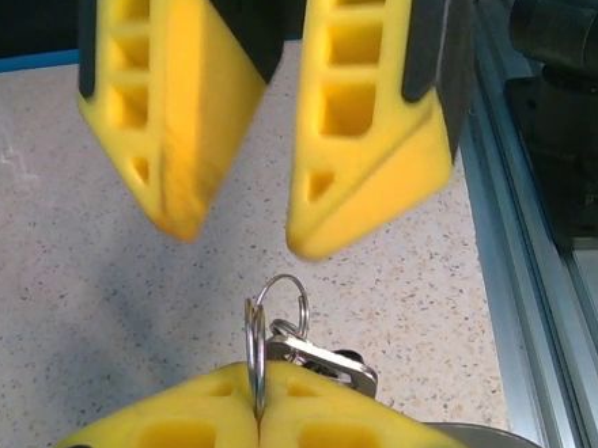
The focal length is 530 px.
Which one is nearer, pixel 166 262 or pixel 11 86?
pixel 166 262

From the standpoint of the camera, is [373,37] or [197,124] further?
[197,124]

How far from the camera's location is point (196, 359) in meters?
0.322

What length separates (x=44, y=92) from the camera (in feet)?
2.060

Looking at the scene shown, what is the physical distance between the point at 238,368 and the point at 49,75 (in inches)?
27.31

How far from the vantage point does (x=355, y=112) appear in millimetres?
101

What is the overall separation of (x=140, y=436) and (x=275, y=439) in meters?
0.018

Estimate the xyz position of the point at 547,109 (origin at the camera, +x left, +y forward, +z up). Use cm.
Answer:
(-17.1, 37.7, 8.0)

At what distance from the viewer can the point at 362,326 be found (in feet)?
1.064

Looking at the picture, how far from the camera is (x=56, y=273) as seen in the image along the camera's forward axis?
0.393m

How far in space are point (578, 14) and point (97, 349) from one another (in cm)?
35.4

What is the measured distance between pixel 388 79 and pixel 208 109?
0.161 feet

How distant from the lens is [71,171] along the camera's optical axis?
1.612 feet

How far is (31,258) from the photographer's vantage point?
408mm

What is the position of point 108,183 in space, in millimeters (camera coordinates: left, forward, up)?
(174, 468, 36)

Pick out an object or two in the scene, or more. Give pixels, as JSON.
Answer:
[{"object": "small silver key", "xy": [324, 353]}, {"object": "silver ring", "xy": [254, 337]}]

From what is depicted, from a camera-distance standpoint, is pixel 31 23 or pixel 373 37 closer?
pixel 373 37

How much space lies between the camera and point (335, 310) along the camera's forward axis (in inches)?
13.19
